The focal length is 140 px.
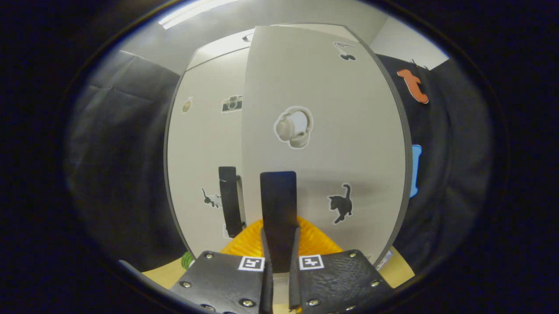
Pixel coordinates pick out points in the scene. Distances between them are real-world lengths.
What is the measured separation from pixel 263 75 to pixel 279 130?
103 mm

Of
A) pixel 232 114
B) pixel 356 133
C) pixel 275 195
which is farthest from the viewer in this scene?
pixel 232 114

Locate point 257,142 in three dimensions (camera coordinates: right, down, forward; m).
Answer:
(-0.027, -0.020, 0.168)

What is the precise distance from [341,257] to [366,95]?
0.21 meters

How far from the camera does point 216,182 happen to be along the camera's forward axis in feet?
0.71

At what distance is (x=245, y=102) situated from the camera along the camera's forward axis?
17.3 centimetres

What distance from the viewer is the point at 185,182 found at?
22.3 centimetres

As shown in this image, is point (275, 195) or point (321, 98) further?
point (321, 98)

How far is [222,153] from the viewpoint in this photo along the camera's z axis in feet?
0.70

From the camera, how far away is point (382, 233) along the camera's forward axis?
14.5cm

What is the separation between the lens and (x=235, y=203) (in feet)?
0.53

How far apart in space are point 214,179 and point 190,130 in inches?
4.60

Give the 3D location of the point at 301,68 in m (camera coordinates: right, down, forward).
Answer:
(0.031, -0.146, 0.166)

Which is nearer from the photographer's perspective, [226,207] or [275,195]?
[275,195]

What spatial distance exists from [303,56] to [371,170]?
214 millimetres

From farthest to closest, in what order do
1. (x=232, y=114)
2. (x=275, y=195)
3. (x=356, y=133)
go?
(x=232, y=114)
(x=356, y=133)
(x=275, y=195)

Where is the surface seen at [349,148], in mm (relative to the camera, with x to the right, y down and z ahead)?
(85, -12, 155)

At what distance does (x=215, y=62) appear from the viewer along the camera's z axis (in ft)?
0.79

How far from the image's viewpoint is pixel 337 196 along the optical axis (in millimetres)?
155

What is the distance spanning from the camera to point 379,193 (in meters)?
0.15

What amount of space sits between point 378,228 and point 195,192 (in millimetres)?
316

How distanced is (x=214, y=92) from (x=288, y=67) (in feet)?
0.48

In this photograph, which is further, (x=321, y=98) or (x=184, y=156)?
(x=184, y=156)
